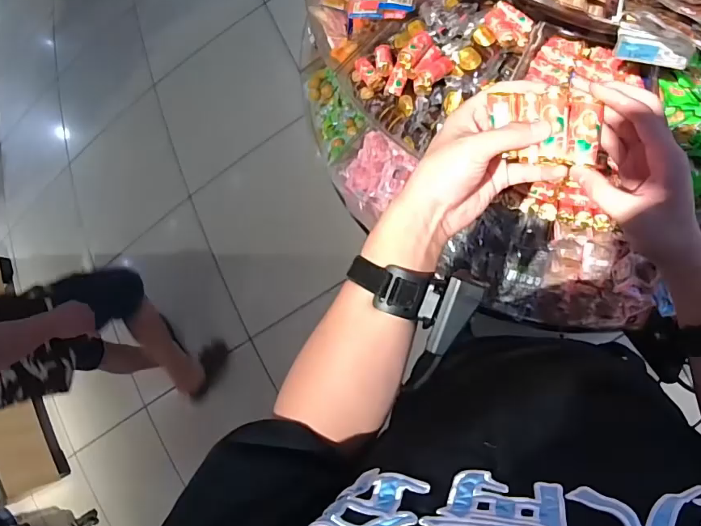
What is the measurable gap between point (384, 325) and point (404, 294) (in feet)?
0.092

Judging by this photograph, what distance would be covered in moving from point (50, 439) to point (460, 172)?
2275 mm

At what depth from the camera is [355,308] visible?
1.257ft

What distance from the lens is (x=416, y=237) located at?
0.381m

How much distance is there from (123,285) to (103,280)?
0.226 ft

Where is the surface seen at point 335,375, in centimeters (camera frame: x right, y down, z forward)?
(-1.3, 8.6, 37.8)

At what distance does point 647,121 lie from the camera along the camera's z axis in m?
0.300

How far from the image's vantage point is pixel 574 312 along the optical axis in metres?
0.817

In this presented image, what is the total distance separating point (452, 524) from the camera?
227 millimetres

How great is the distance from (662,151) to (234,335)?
158.3cm

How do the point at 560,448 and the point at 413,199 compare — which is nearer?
the point at 560,448

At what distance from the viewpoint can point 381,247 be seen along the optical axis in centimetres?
38.4

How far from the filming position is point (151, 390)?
1.670 m

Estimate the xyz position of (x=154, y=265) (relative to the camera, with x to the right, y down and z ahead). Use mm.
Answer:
(-774, 10, 1846)

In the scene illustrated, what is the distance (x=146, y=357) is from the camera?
147.0cm

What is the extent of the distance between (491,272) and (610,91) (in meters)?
0.555

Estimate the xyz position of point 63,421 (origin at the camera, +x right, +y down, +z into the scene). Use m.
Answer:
(-1.324, 0.684, 1.880)

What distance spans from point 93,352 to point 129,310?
7.57 inches

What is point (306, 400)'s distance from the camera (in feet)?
1.250
